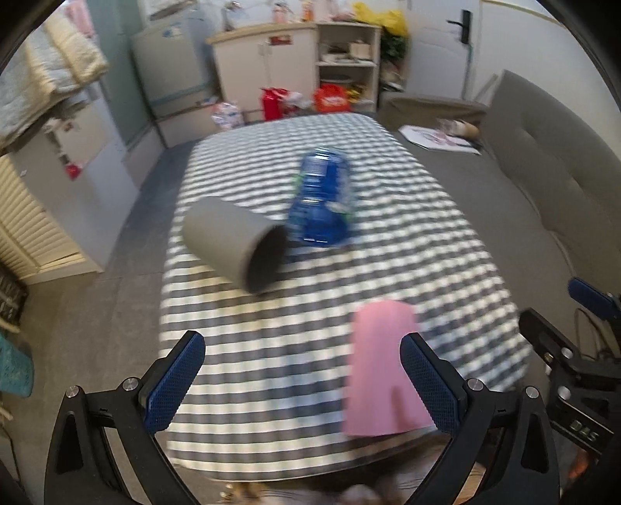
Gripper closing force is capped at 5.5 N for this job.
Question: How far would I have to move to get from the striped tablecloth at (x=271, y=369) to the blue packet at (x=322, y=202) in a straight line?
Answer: 154 millimeters

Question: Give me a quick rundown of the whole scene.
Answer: A two-jawed gripper with blue pads is open over a table with a checked cloth. On the cloth are a grey cylinder, a blue packaged item and a pink cup-like object. A grey sofa is on the right, with cabinets and household clutter in the back.

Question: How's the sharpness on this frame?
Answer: Slightly blurry

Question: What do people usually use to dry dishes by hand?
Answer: A tea towel

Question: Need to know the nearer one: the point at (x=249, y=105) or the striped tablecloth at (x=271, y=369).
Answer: The striped tablecloth at (x=271, y=369)

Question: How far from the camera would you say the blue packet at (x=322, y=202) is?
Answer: 208 millimeters

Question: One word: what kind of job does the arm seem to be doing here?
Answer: Grasping

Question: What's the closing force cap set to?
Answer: 5.5 N

